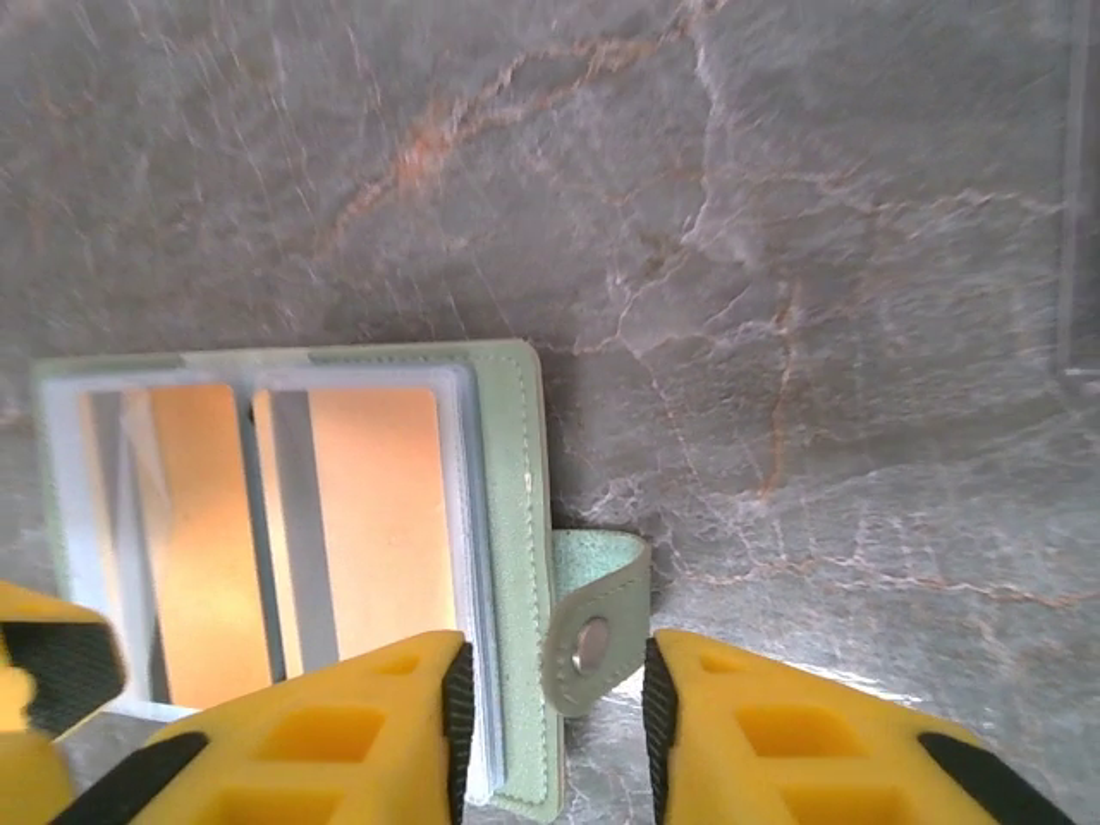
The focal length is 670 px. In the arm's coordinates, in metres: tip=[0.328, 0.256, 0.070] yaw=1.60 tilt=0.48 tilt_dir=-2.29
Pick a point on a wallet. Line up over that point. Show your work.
Wallet: at (268, 514)
Spot straight below the gripper: (620, 577)
Error right in the image ~ -0.091 m
Error up in the image ~ -0.001 m
Image right, in the arm's axes = (cos(yaw), sin(yaw)) = (cos(1.60), sin(1.60)) = (-0.029, 1.000)
Image up, in the arm's axes = (-sin(yaw), cos(yaw)) = (-1.000, -0.029)
Move = error right * image right + error up * image up = -0.091 * (-0.029, 1.000) + (-0.001) * (-1.000, -0.029) = (0.004, -0.091) m
New position = tip + move = (0.328, 0.256) + (0.004, -0.091) = (0.332, 0.165) m
Length of the move = sqrt(0.004**2 + (-0.091)**2) = 0.091 m
Lined up before moving (within 0.02 m)? 0.091 >= 0.02, so no
